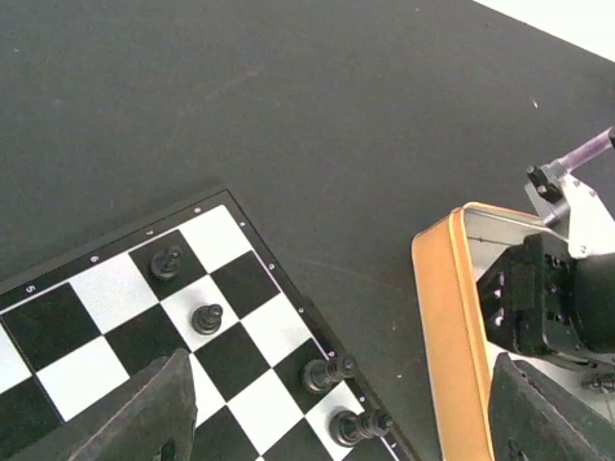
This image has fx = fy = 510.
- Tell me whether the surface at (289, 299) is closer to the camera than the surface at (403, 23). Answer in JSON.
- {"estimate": true}
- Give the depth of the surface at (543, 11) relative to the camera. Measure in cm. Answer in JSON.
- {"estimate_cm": 66.5}
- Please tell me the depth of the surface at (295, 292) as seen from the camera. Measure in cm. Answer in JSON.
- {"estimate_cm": 31.0}
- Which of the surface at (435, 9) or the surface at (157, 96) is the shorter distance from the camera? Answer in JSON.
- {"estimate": "surface at (157, 96)"}
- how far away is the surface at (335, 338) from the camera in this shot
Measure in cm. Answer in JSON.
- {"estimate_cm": 31.0}
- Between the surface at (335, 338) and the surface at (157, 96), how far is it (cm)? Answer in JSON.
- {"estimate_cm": 19.7}
